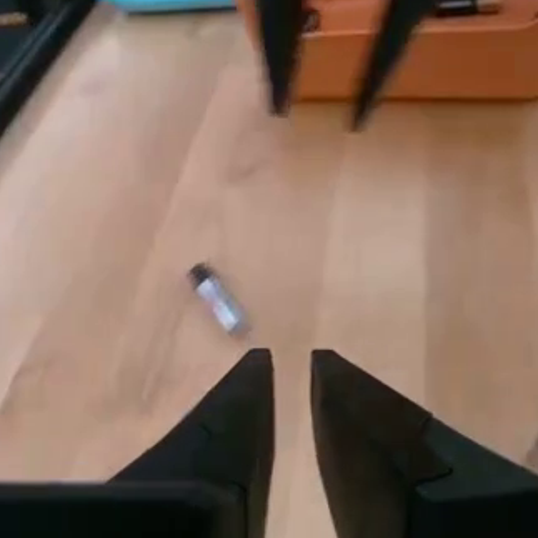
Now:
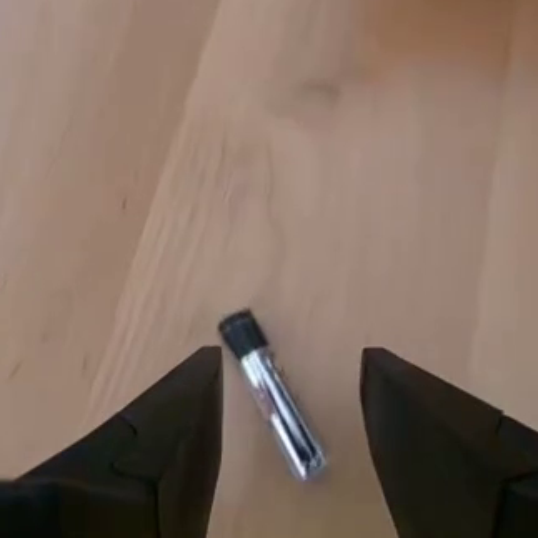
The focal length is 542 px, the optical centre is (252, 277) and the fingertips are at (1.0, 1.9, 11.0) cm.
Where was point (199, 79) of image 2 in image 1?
[185, 170]
